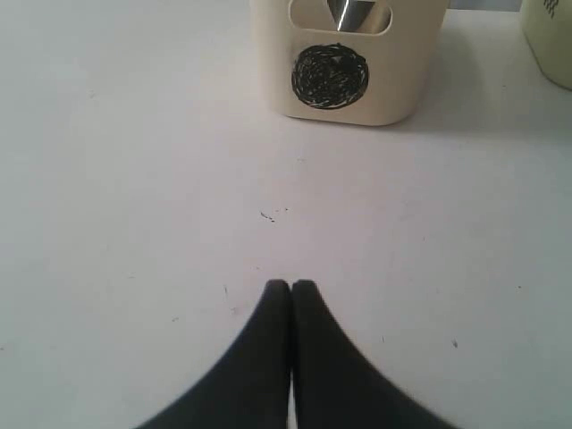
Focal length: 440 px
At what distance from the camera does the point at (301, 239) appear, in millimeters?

316 millimeters

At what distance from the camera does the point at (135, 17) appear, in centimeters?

62.4 centimeters

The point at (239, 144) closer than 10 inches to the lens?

no

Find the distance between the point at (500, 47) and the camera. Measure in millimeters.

567 millimeters

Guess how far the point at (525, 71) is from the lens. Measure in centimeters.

51.7 centimeters

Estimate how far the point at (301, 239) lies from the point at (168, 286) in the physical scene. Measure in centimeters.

9.6 centimeters

